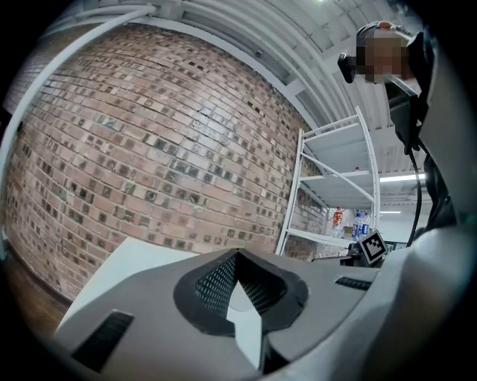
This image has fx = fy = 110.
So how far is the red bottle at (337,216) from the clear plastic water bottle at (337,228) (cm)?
9 centimetres
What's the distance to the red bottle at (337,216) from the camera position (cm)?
60 centimetres
